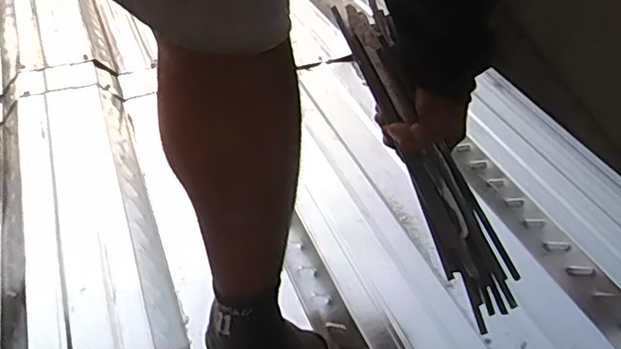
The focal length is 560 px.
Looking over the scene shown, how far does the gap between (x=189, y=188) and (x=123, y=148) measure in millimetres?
433

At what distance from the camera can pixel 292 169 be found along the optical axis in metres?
0.496

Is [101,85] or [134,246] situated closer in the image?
[134,246]

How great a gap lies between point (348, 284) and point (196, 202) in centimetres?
25.7

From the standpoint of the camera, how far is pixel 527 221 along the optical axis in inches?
31.83

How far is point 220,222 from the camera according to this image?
1.678 ft

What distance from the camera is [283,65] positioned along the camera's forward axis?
45.5 centimetres

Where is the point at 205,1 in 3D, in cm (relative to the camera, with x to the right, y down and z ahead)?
(-6.6, -10.9, 34.9)

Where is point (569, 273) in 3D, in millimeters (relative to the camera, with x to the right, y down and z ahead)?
(343, 130, 741)

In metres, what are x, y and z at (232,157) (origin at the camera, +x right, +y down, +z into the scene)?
(-0.067, -0.015, 0.487)

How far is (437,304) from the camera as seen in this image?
2.221ft

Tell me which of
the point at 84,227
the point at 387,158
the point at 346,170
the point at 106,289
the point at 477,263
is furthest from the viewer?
the point at 387,158

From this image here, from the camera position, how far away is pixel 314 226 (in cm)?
75.2

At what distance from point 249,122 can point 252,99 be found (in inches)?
0.82

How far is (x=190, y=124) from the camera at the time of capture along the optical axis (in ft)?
1.552

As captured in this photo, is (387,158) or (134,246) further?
(387,158)

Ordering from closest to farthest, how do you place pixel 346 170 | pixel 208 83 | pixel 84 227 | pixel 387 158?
pixel 208 83 < pixel 84 227 < pixel 346 170 < pixel 387 158

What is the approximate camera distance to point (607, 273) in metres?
0.720

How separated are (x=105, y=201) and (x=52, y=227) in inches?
2.86

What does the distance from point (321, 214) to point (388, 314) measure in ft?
0.561

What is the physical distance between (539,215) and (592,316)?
150 mm

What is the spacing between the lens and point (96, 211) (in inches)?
29.75
